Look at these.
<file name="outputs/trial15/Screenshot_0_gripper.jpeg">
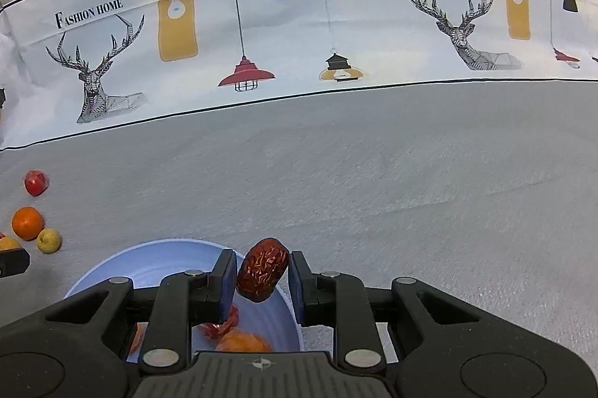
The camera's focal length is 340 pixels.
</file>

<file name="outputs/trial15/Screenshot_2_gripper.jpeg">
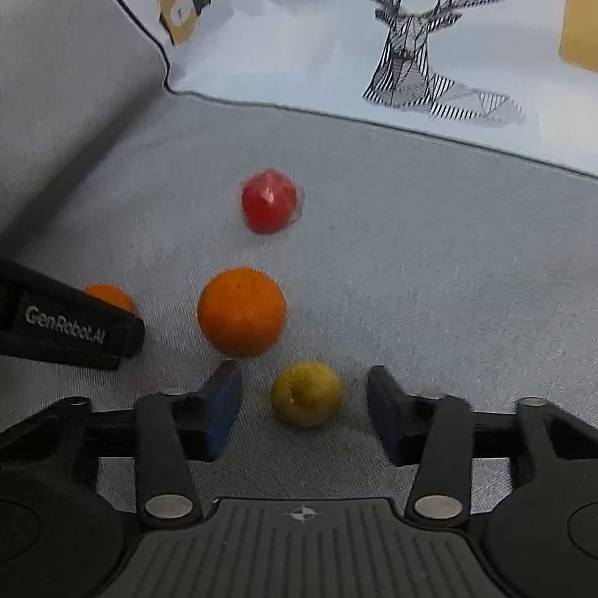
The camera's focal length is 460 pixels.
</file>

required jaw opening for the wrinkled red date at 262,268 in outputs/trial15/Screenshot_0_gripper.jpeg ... 17 mm
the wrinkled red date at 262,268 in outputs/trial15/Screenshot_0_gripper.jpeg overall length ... 29 mm
